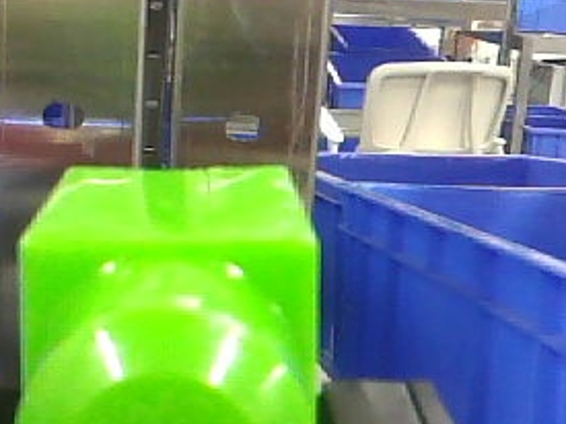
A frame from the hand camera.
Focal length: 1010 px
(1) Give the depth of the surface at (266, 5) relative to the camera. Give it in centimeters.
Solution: 30.0 centimeters.
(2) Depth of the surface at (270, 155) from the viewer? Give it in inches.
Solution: 13.2 inches.
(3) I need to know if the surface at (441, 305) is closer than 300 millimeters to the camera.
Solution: Nope.
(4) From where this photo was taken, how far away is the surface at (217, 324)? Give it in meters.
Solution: 0.091 meters.
